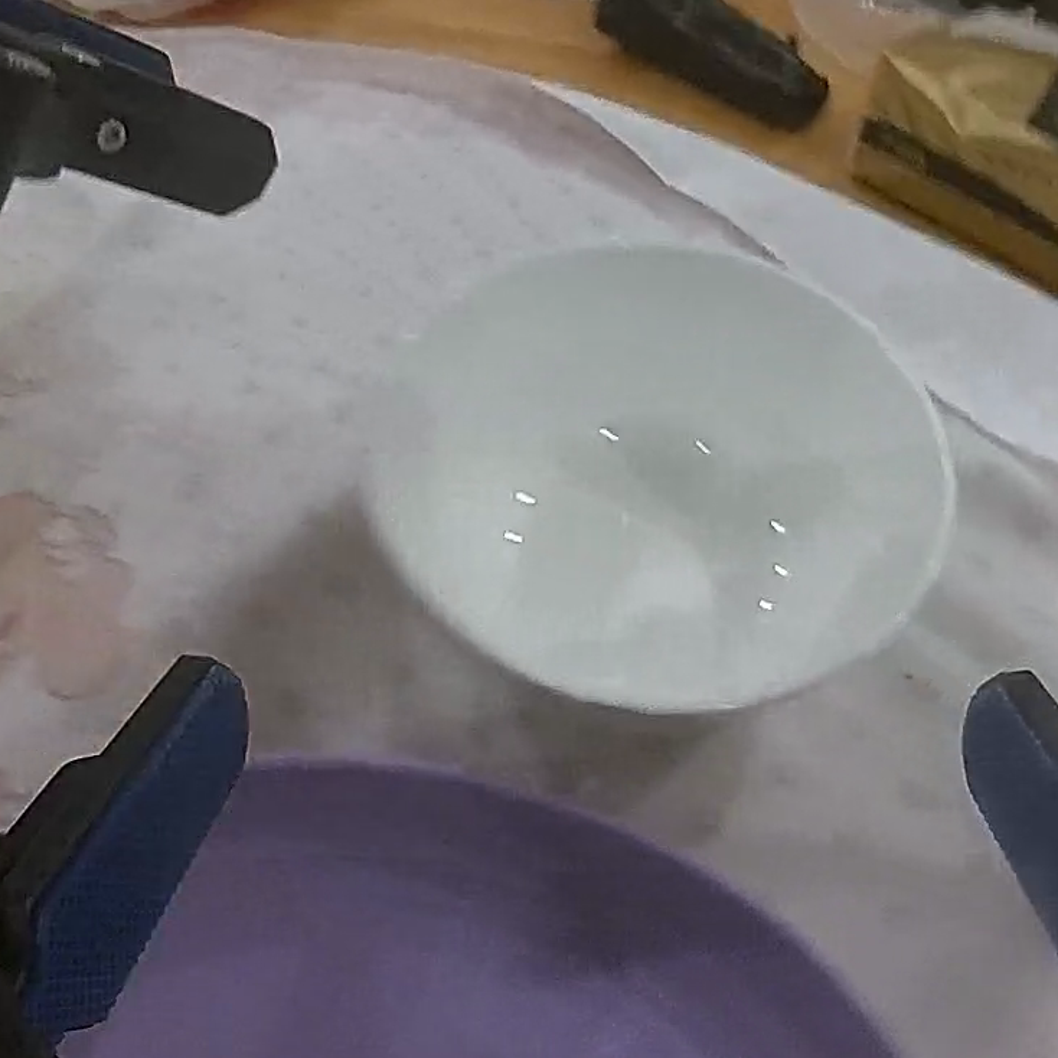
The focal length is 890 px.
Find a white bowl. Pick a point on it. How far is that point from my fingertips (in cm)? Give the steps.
Where the fingertips would meet: pixel (605, 666), depth ≈ 12.9 cm
White bowl: pixel (658, 479), depth ≈ 23.5 cm
Forward = object depth − fingertip depth = 23.5 − 12.9 = 10.6 cm
Right of the fingertips ≈ 1.5 cm
Down from the fingertips ≈ -2.1 cm
Straight-line distance = √(forward² + right² + down²) = √(10.6² + 1.5² + (-2.1)²) = 10.9 cm
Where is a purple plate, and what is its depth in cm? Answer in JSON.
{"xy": [459, 1039], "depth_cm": 14.0}
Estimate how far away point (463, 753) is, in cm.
18.7
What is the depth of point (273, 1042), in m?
0.134
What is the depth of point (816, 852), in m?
0.175
